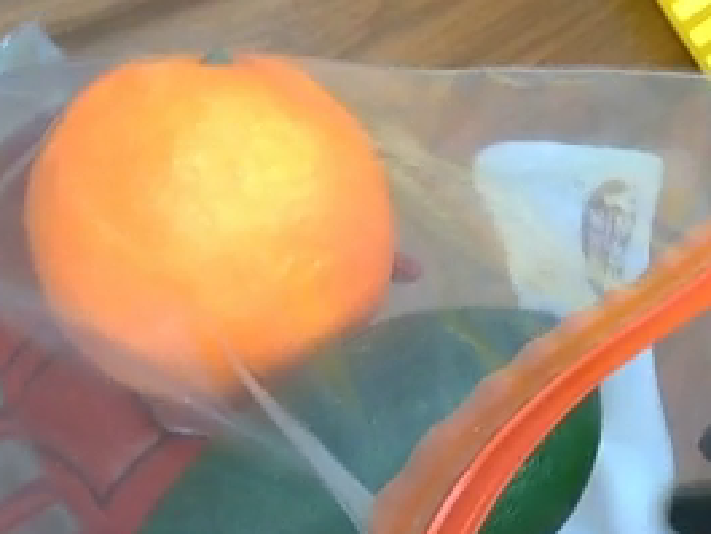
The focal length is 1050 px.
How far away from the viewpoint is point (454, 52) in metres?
0.46

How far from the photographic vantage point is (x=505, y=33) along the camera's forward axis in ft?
1.55

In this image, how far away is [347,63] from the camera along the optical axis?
44.1 centimetres

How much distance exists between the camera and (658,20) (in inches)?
19.78
